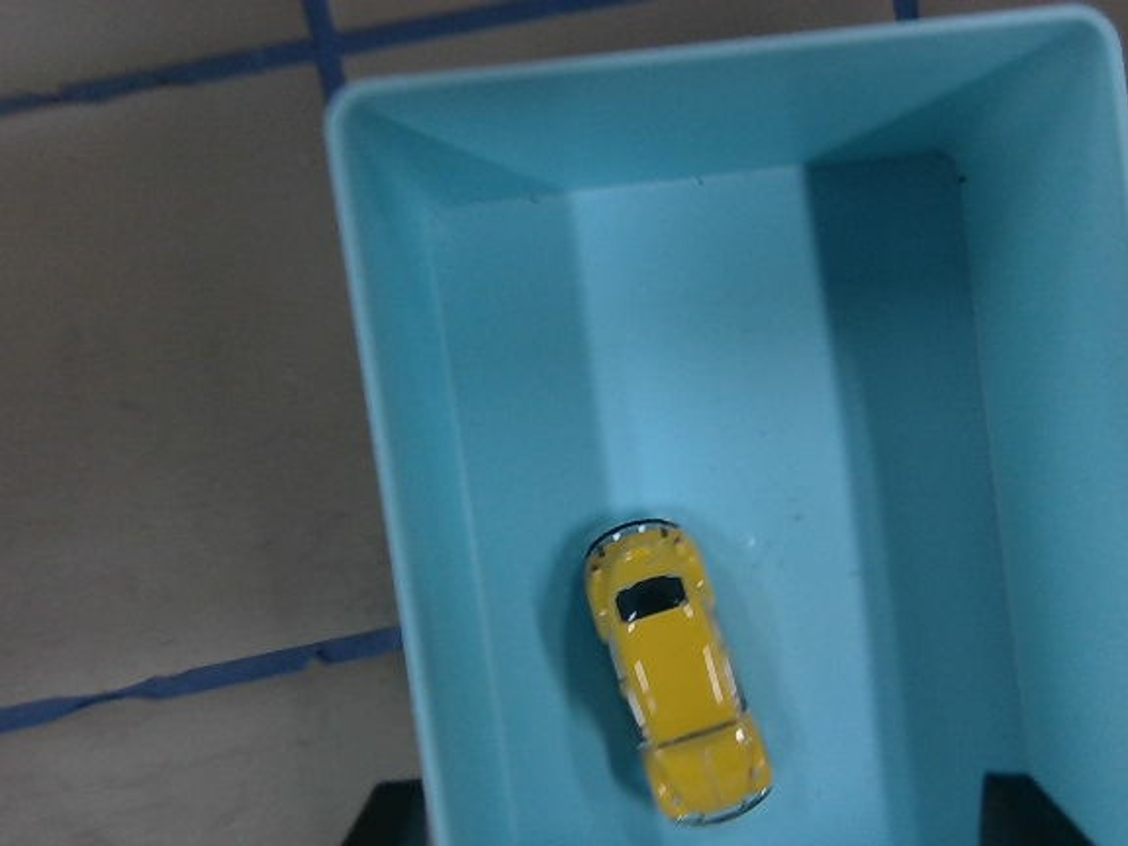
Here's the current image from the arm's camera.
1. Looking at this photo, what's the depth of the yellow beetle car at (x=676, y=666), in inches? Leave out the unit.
13.2
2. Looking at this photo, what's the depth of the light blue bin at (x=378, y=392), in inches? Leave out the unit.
10.6
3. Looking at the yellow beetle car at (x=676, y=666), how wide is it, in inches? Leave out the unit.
1.7
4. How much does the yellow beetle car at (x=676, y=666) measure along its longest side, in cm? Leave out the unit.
11.9
